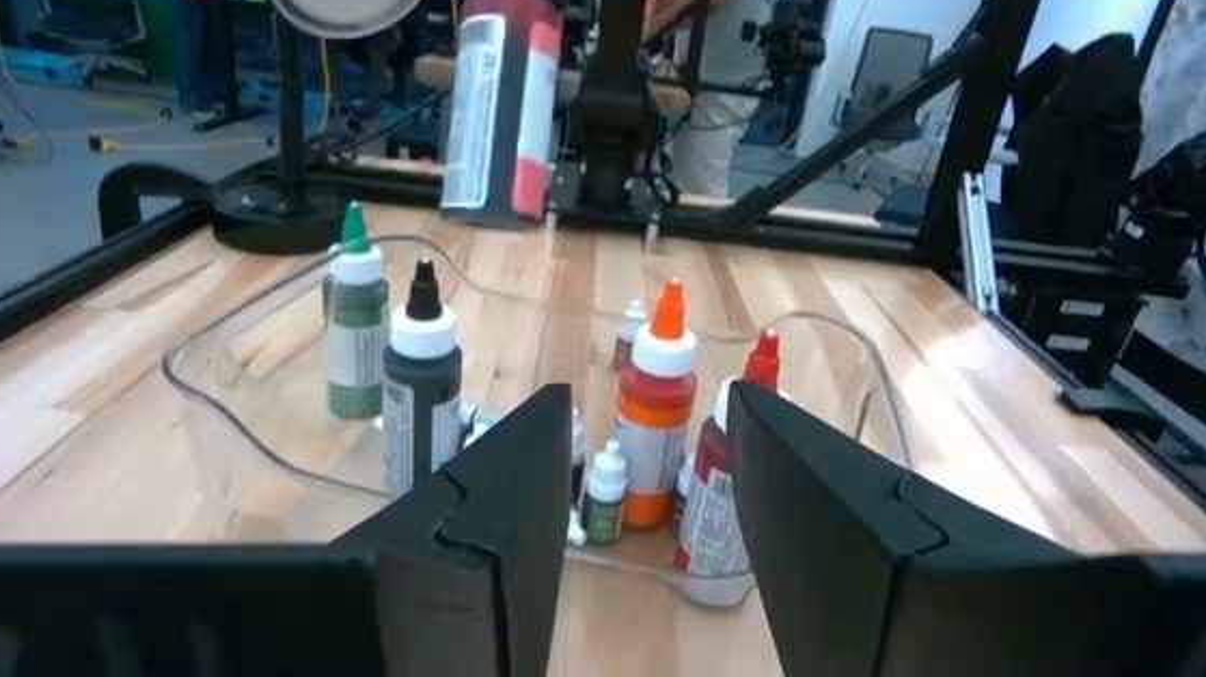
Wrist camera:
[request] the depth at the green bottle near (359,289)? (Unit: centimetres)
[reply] The depth is 36.2 centimetres.
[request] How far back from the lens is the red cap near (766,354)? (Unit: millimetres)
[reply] The red cap near (766,354) sits about 270 millimetres away.
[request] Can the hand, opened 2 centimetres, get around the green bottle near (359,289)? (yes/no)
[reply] No
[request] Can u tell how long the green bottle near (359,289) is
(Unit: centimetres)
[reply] It's 11.9 centimetres long.
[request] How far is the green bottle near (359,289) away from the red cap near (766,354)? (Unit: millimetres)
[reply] It comes to 211 millimetres.
